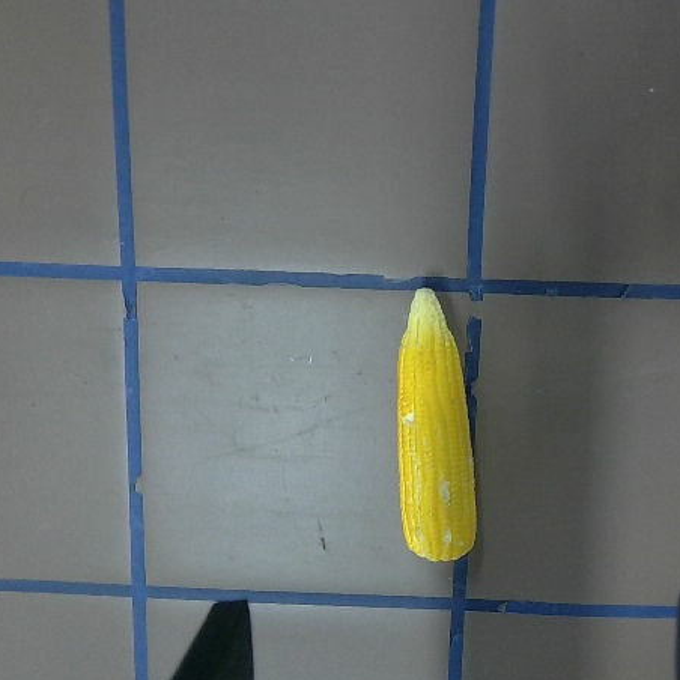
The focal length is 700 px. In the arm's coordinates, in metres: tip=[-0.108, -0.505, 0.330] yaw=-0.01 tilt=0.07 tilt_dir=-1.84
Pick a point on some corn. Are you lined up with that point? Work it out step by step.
Corn: pixel (438, 507)
Spot straight below the gripper: (432, 373)
Gap right in the picture ~ 0.004 m
Gap up in the picture ~ -0.088 m
Picture right, in the arm's axes = (cos(yaw), sin(yaw)) = (cos(-0.01), sin(-0.01)) = (1.000, -0.010)
Picture up, in the arm's axes = (-sin(yaw), cos(yaw)) = (0.010, 1.000)
Move = gap right * picture right + gap up * picture up = 0.004 * (1.000, -0.010) + (-0.088) * (0.010, 1.000) = (0.003, -0.088) m
Goal = tip + move = (-0.108, -0.505) + (0.003, -0.088) = (-0.105, -0.593) m
Length of the move = sqrt(0.003**2 + (-0.088)**2) = 0.088 m
Lined up (within 0.02 m)? 0.088 >= 0.02, so no
